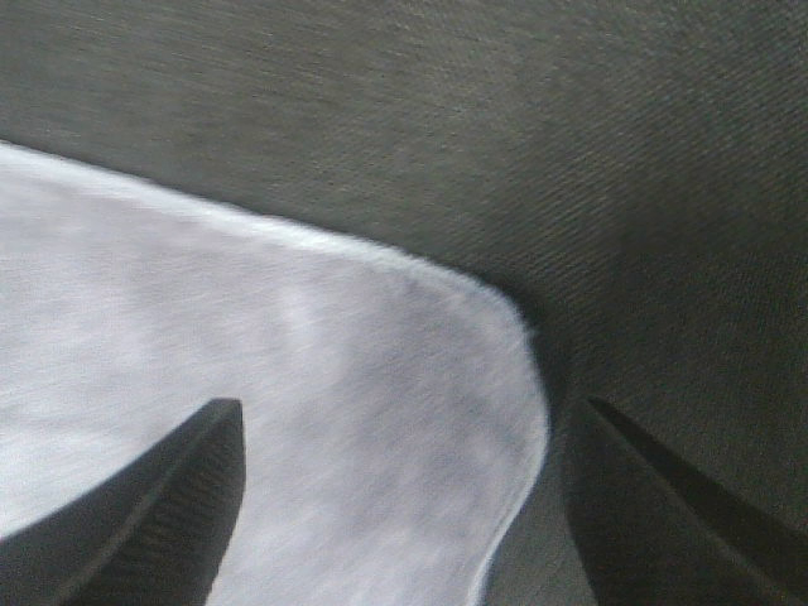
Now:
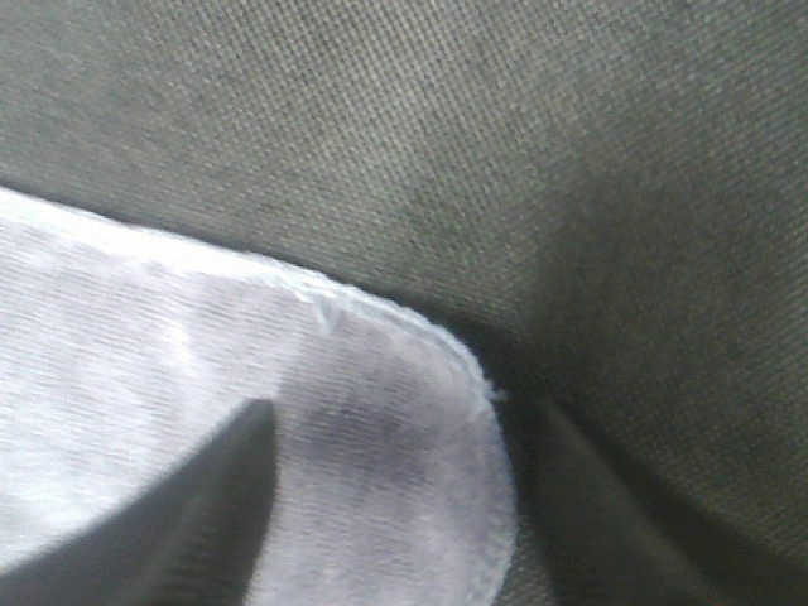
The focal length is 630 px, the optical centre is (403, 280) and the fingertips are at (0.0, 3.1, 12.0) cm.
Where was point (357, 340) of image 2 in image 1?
[423, 301]
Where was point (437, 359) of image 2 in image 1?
[484, 313]
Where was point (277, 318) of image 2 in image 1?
[362, 285]
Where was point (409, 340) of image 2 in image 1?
[463, 300]
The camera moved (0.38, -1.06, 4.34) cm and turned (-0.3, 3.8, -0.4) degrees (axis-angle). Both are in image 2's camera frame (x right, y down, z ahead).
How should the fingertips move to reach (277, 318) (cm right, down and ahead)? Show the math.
Same point in image 1: (362, 285)
Lens distortion: small
With the camera's turn undone = (362, 285) rotated by (0.3, -3.8, 0.4) degrees = (320, 281)
Parallax in x = 320 - 277 = 43 px
Pixels from centre = 320 - 403 = -83 px
Depth = (focal length · move right - pixels from centre · move ahead) / parallax = (630 · 0.38 - (-83) · 4.34) / 43 = (239.4 - (-360.22)) / 43 = 599.62 / 43 = 13.9 cm
Right of the camera = (x - centre x) · depth / focal length = (277 - 403) · 13.9 / 630 = -2.8 cm
Down from the camera = (y - centre y) · depth / focal length = (318 - 280) · 13.9 / 630 = 0.8 cm
From the fingertips = (right, down, depth) - fingertips = (-2.8, 0.8, 13.9) - (0.0, 3.1, 12.0) = (-2.8, -2.3, 1.9) cm
Is that point where the fingertips would close? no
